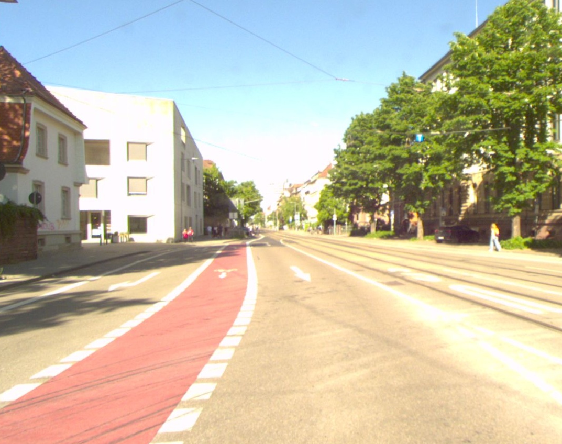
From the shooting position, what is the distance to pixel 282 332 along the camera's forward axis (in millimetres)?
7817

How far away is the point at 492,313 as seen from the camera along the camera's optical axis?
8.27 metres

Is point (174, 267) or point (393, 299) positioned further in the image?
point (174, 267)

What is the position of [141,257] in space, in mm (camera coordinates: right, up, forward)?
(-7276, -2007, 27615)

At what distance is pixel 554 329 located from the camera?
6.83 metres

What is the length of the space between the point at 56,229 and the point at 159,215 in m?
18.3

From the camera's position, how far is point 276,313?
9.51 metres

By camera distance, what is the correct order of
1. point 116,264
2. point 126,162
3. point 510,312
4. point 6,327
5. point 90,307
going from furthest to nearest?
1. point 126,162
2. point 116,264
3. point 90,307
4. point 6,327
5. point 510,312

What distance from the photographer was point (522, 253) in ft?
78.6

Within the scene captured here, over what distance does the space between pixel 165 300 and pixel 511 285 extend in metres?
8.87

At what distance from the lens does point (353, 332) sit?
7.58 m

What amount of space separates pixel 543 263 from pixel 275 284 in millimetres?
12043

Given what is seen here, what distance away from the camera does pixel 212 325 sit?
28.2 ft

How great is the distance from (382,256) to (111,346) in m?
17.9

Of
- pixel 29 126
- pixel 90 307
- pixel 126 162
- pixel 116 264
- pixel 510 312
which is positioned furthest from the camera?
pixel 126 162

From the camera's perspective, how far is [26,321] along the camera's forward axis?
10.2m

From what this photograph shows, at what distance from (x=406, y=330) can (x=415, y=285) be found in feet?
17.2

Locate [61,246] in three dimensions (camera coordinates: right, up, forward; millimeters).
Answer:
(-12215, -1445, 29947)

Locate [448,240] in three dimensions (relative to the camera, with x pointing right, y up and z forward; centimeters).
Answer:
(1396, -154, 3733)

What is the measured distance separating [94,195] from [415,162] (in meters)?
29.8

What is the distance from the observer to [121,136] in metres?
47.7

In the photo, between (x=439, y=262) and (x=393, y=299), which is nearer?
(x=393, y=299)

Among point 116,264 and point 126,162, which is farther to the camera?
point 126,162
